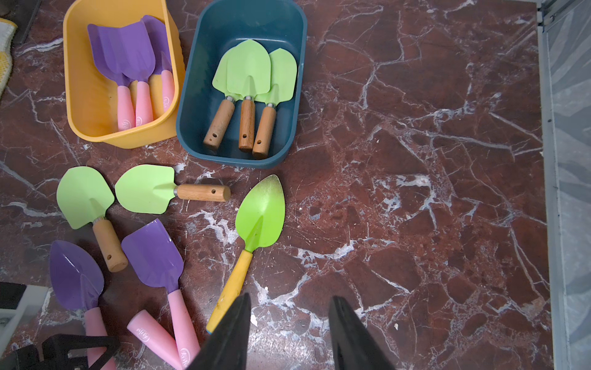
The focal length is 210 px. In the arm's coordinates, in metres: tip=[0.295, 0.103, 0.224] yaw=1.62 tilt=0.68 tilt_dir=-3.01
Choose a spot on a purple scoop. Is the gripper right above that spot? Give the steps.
Purple scoop: pixel (148, 247)
Going straight down, the gripper lands at: (299, 256)
Error right in the picture ~ -0.224 m
Error up in the picture ~ 0.011 m
Picture right, in the arm's axes = (cos(yaw), sin(yaw)) = (cos(1.62), sin(1.62)) = (-0.049, 0.999)
Picture up, in the arm's axes = (-sin(yaw), cos(yaw)) = (-0.999, -0.049)
Move = error right * picture right + error up * picture up = -0.224 * (-0.049, 0.999) + 0.011 * (-0.999, -0.049) = (0.000, -0.224) m
Goal = tip + move = (0.295, 0.103) + (0.000, -0.224) = (0.295, -0.121) m
Length of the move = sqrt(0.000**2 + (-0.224)**2) = 0.224 m
Lined up (within 0.02 m)? 0.224 >= 0.02, so no
